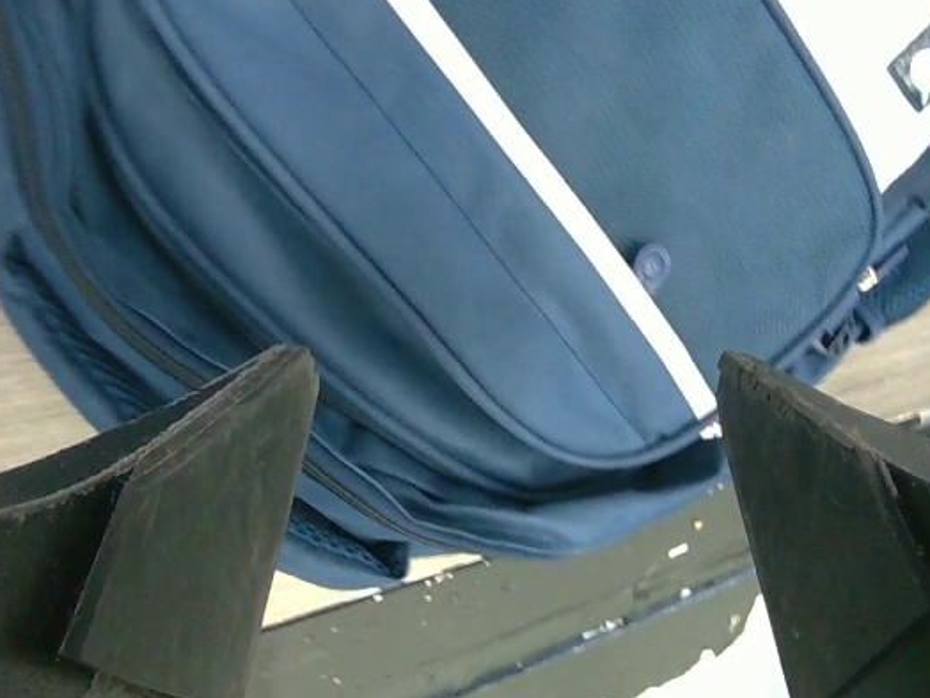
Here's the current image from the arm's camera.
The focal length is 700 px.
If the hand keeps moving straight where it points, how far until the fingertips are level with the bag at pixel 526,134?
=> Roughly 8.0 cm.
Tell me if the zipper at pixel 22,126 is further right than the fingers. Yes or no?
=> No.
Need the left-right offset of the bag wrt the fingertips.
=> 0.3 cm to the right, approximately.
If the gripper moves 3 cm in the direction it points, is it still short of the zipper at pixel 22,126, or not? Yes or no?
=> Yes.
